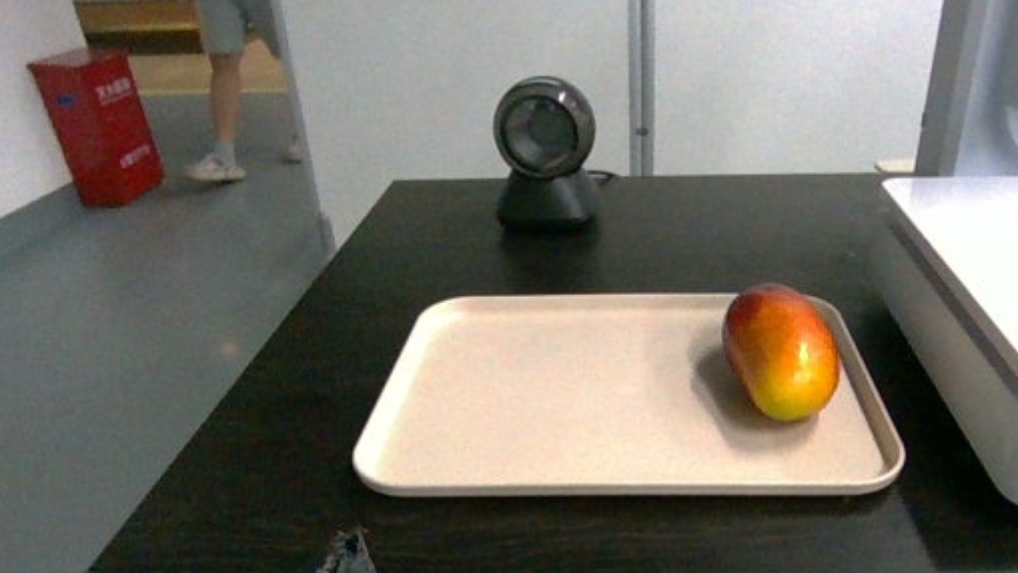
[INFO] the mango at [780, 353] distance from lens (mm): 457
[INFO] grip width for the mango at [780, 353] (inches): 2.4
